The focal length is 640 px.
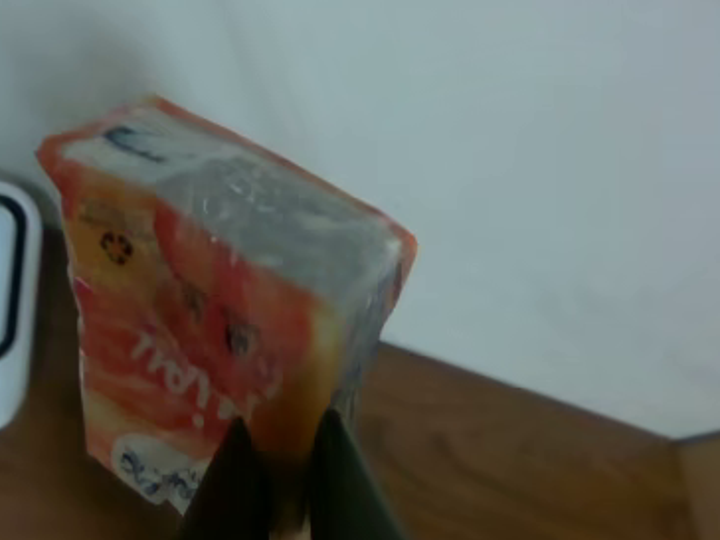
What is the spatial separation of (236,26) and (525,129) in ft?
0.51

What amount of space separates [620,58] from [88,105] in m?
0.26

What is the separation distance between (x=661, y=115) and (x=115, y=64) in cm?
26.8

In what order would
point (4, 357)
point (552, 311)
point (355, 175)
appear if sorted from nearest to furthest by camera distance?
point (4, 357)
point (355, 175)
point (552, 311)

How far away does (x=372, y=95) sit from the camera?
1.038 ft

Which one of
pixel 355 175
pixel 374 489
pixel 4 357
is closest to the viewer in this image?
pixel 374 489

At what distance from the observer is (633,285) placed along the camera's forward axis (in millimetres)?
485

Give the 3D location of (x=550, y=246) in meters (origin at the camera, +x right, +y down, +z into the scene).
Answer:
(0.123, -0.016, 0.439)

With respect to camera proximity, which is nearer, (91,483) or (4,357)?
(4,357)

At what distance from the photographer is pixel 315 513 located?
80mm

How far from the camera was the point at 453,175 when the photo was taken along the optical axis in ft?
1.22

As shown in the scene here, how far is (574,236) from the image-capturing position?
427mm

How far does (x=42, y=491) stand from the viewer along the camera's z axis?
1.160ft

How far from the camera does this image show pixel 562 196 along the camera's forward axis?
1.282 feet

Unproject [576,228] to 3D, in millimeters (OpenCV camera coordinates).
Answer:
(134, -27, 420)

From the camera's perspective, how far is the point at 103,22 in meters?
0.27

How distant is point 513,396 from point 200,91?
460mm

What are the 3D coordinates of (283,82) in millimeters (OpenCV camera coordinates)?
(-37, -92, 307)

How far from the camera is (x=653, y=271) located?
18.41 inches

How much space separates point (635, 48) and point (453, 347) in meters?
0.34

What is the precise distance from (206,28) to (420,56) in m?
0.10

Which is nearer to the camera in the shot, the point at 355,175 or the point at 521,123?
the point at 521,123

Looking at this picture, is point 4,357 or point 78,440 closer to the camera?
point 4,357
